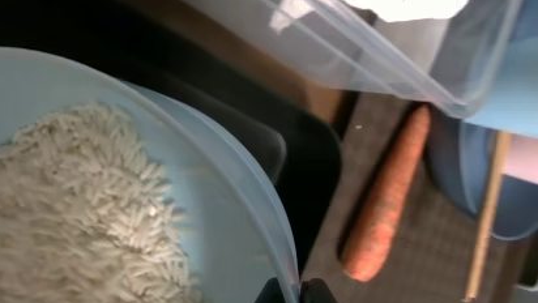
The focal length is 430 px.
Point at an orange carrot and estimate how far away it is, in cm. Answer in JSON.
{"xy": [375, 227], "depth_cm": 27.8}
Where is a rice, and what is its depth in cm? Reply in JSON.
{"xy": [65, 301], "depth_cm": 11.3}
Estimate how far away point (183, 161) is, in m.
0.113
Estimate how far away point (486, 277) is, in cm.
42.8
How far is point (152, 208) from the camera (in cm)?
11.4
